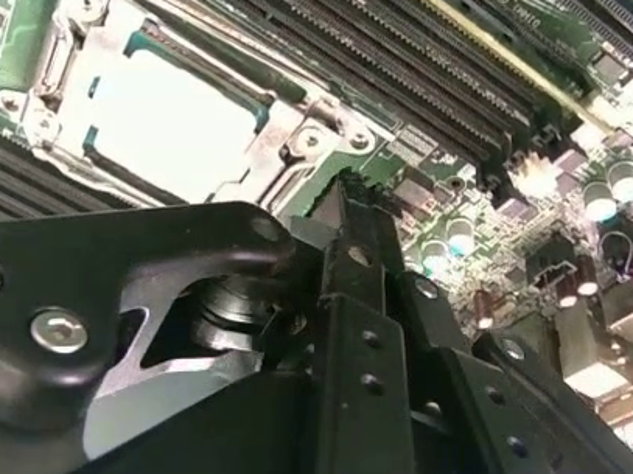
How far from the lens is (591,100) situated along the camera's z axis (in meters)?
0.14

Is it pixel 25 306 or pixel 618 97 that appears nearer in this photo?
pixel 25 306

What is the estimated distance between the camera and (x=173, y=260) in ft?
0.30

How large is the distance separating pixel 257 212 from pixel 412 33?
0.07 metres

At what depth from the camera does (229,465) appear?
6.8 centimetres

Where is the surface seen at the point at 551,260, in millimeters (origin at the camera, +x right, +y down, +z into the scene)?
(73, 7, 192)

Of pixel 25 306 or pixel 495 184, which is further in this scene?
pixel 495 184

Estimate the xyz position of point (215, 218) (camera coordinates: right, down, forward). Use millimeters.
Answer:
(-17, -3, 105)

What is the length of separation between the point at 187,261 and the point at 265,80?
3.53 inches

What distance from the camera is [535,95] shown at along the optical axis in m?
0.16

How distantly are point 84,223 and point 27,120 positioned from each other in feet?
0.40

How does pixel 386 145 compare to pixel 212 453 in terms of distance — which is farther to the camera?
pixel 386 145

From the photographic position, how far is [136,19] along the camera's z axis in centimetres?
15.8

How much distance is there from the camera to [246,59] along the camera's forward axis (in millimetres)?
167

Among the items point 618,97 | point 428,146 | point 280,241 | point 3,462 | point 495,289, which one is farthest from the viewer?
point 495,289

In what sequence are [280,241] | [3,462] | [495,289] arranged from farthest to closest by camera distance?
[495,289] > [280,241] > [3,462]

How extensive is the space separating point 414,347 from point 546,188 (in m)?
0.08

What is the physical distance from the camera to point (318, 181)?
187mm

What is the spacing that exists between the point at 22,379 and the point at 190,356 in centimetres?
4.2

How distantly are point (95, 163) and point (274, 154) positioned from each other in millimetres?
61

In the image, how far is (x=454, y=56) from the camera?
154mm

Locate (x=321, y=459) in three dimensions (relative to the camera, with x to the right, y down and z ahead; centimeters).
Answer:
(0.1, 2.4, 6.6)

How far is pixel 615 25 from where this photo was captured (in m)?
0.14
